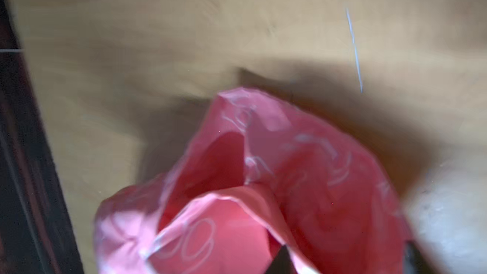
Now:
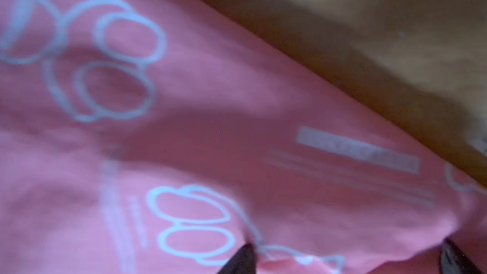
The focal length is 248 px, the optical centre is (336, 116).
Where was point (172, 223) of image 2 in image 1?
out of view
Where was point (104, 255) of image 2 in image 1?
out of view
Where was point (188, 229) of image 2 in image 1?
out of view
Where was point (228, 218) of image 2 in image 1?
out of view
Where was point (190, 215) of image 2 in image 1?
out of view
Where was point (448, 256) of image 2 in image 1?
on the gripper
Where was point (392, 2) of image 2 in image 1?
out of view
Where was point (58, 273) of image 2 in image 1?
out of view
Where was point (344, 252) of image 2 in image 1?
out of view
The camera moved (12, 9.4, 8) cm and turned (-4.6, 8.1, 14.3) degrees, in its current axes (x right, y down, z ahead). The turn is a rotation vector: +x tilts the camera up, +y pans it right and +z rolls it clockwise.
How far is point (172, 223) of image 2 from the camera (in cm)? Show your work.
Match in image 1: out of view, so can't triangulate
Depth by eye ≈ 9.5 cm
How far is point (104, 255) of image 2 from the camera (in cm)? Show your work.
Match in image 1: out of view, so can't triangulate
Depth by eye ≈ 9.8 cm
